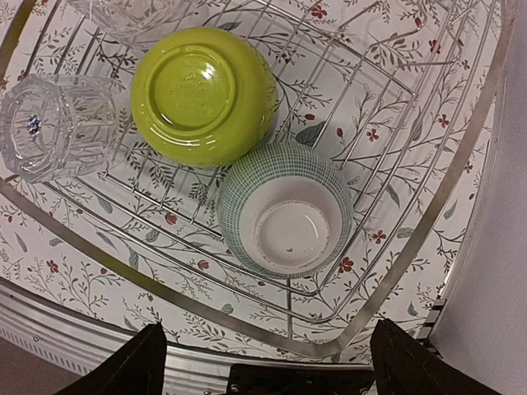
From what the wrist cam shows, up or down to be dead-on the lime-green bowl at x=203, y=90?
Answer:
up
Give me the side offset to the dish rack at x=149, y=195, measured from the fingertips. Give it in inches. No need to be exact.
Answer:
left by 4
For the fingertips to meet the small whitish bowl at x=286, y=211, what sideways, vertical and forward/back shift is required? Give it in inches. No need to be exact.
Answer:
right by 0; up by 0; forward by 4
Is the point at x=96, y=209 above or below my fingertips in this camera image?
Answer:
above
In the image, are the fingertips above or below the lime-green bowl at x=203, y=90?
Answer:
below
